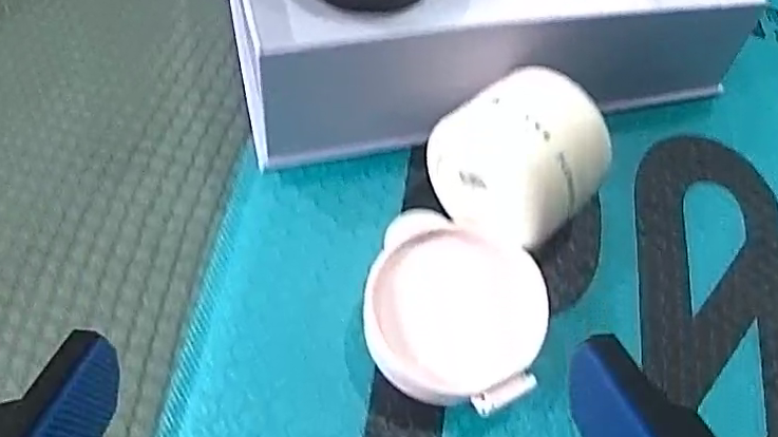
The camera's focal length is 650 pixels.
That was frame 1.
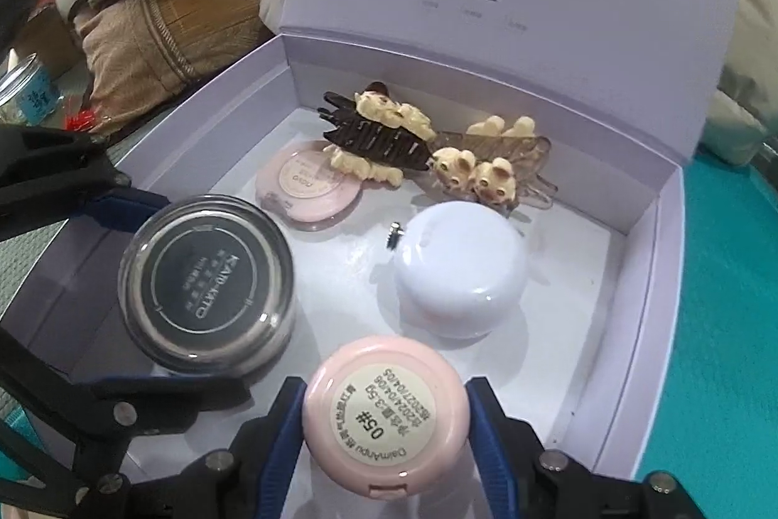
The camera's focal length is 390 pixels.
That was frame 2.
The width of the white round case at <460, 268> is 4.7cm.
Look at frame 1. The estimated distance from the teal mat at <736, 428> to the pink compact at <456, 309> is 11.7cm.
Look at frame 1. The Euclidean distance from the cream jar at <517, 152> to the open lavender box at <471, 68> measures 4.5cm.
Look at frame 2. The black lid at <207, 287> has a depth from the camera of 11.9cm.
